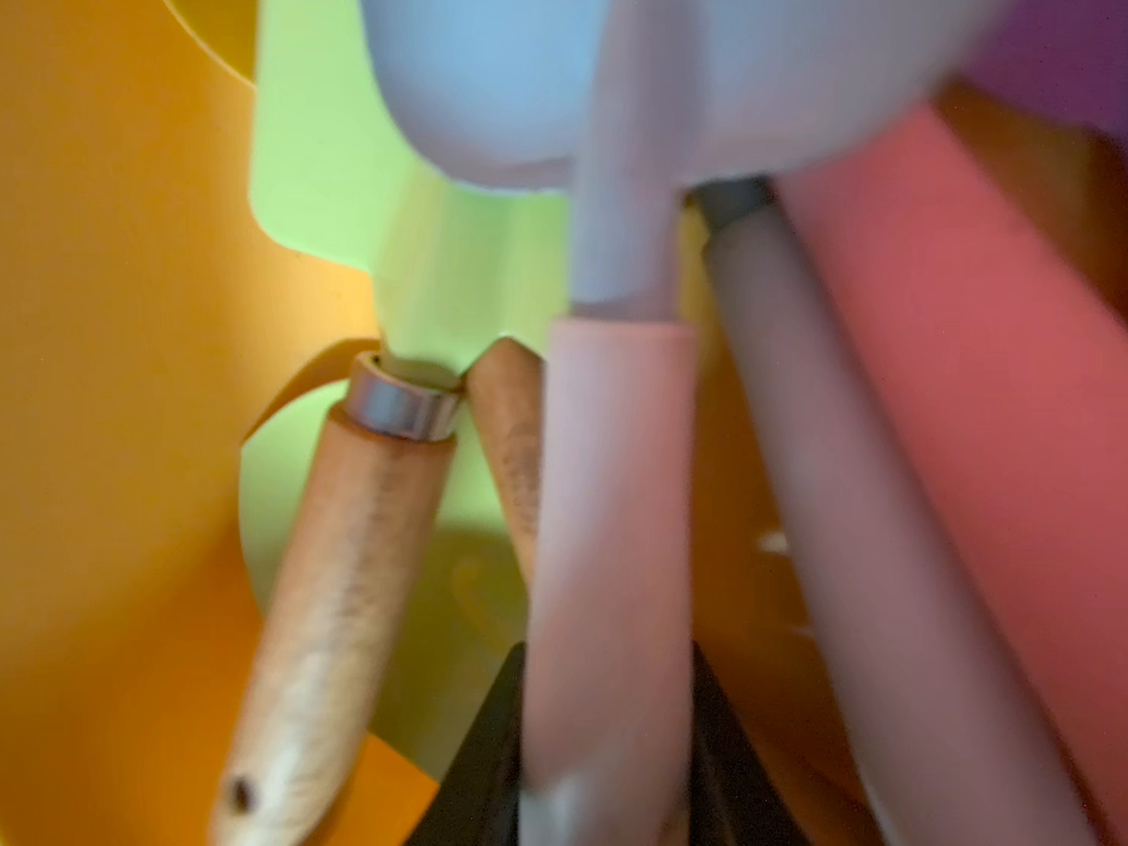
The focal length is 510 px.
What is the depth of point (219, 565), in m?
0.121
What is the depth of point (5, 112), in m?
0.082
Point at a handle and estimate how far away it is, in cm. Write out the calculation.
Position in the image: (376, 478)
Edges: (271, 603), (394, 640)
Span in the image = √((394 - 271)² + (640 - 603)²) = 128 px
Real span ≈ 2.1 cm
Depth = focal length × real span / span in the image = 510 × 2.1 / 128 = 8.4 cm
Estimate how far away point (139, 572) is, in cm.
10.9
